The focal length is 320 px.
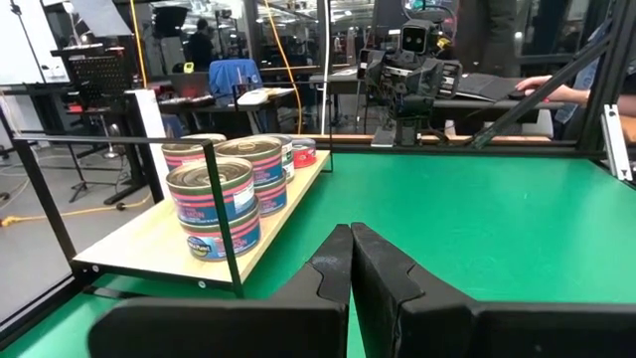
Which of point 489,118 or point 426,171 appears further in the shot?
point 489,118

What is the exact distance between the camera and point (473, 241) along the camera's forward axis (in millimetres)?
406

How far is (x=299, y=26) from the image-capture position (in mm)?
3305

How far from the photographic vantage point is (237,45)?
354.8 centimetres

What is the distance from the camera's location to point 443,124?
101.1 centimetres

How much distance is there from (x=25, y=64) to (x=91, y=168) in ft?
3.420

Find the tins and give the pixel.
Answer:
(223, 194)

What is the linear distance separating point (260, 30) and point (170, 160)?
11.127 feet

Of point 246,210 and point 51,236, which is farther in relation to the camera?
point 51,236

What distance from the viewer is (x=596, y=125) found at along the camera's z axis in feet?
2.045

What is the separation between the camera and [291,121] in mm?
2858

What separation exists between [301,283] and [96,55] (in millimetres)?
2595

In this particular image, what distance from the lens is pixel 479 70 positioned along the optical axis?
114.1 centimetres

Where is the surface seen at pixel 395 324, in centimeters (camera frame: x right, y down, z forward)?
(1.4, 2.7, 6.2)

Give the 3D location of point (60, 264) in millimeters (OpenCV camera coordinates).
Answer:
(-1511, 476, 1847)

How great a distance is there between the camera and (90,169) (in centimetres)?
327.0

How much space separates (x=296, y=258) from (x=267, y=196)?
0.083 metres

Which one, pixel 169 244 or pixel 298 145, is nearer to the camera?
pixel 169 244
